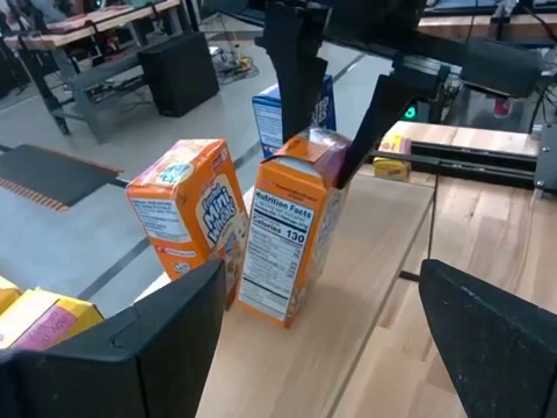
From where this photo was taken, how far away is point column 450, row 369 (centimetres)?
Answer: 8.8 cm
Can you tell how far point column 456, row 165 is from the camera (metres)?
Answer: 0.636 m
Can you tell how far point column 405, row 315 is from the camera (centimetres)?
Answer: 44.3 cm
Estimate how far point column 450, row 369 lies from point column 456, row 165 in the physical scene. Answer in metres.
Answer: 0.620 m
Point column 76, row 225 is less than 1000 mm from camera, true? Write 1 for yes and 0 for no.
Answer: 0
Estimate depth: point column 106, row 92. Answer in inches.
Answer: 135.9 in
